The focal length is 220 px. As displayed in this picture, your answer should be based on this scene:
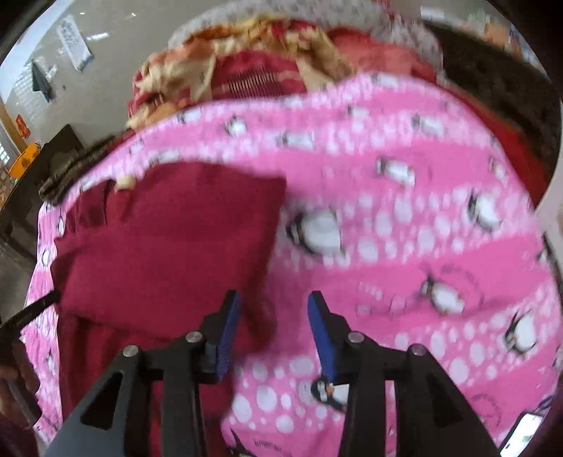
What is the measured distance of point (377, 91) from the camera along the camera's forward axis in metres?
0.255

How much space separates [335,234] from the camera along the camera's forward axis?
0.619ft

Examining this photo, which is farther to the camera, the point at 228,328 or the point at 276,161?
the point at 276,161

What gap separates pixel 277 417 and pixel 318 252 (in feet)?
0.472

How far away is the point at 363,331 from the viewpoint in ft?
0.488

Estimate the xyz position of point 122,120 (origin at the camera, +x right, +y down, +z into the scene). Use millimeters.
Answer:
(-1004, -814, 1029)

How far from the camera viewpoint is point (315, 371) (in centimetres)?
14.0

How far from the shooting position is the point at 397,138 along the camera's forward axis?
0.667 feet

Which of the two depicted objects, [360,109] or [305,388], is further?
[360,109]

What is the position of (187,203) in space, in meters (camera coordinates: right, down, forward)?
(-0.086, -0.037, 0.206)

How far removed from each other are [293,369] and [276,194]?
0.479ft

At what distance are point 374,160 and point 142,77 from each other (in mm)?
730

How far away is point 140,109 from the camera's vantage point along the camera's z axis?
417 millimetres

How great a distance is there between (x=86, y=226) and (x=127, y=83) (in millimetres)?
1248

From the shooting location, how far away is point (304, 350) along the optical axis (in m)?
0.151

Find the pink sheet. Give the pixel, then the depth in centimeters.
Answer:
(422, 229), 16.4 centimeters

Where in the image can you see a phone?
(524, 436)

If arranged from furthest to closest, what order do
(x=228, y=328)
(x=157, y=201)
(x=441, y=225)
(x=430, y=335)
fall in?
(x=157, y=201) → (x=441, y=225) → (x=430, y=335) → (x=228, y=328)

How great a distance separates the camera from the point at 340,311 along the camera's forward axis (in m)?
0.161
